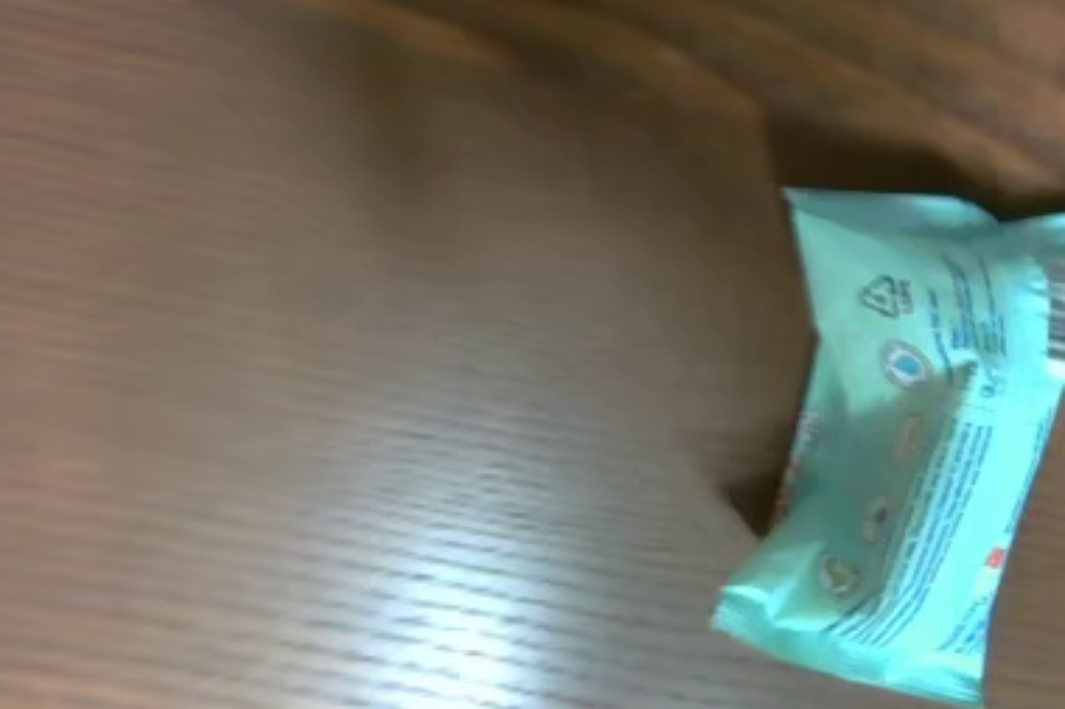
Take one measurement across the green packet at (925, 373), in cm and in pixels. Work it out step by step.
True size ≈ 11.4 cm
Endpoints: (872, 681), (956, 200)
Apparent size = √((956 - 872)² + (681 - 200)²) = 488 px
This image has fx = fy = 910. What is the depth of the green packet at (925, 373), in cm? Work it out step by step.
Depth = focal length · true size / apparent size = 910 · 11.4 / 488 = 21.3 cm
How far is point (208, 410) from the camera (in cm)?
22.1
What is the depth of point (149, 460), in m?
0.222
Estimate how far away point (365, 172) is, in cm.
21.2
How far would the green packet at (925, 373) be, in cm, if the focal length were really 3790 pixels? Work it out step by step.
Depth = focal length · true size / apparent size = 3790 · 11.4 / 488 = 88.5 cm
